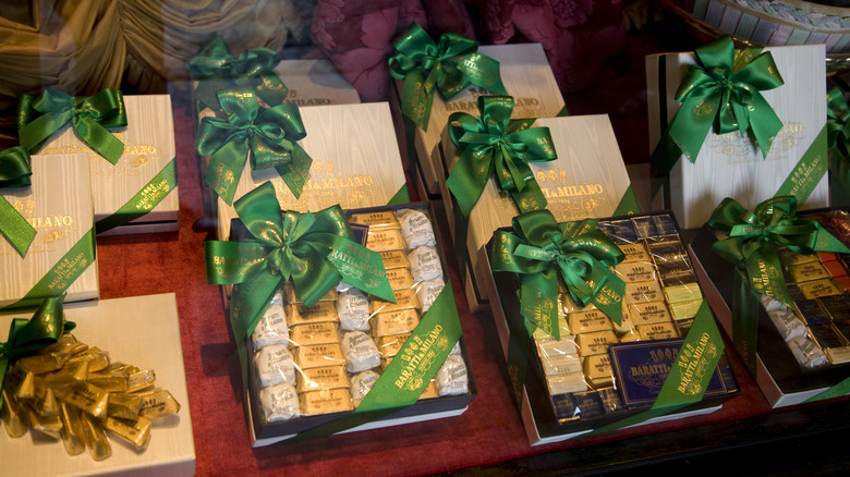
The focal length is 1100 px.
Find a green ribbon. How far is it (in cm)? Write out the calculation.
Location: (290, 258)
Edges: (207, 263), (379, 254)
Apparent size = sqrt((379 - 207)^2 + (263 - 254)^2) = 172 px
Real size ≈ 15.5 cm
Distance = focal length * real size / apparent size = 1100 * 15.5 / 172 = 99.1 cm
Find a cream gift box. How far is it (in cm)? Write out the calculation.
Location: (558, 182)
Edges: (456, 245), (615, 143)
Apparent size = sqrt((615 - 456)^2 + (245 - 143)^2) = 189 px
Real size ≈ 19.9 cm
Distance = focal length * real size / apparent size = 1100 * 19.9 / 189 = 115.8 cm
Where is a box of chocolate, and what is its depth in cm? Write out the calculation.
Location: (357, 337)
Edges: (249, 422), (447, 269)
Apparent size = sqrt((447 - 249)^2 + (422 - 269)^2) = 250 px
Real size ≈ 22.4 cm
Distance = focal length * real size / apparent size = 1100 * 22.4 / 250 = 98.6 cm
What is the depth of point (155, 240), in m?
1.080
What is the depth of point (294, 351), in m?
0.969
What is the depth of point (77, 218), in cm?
99.9
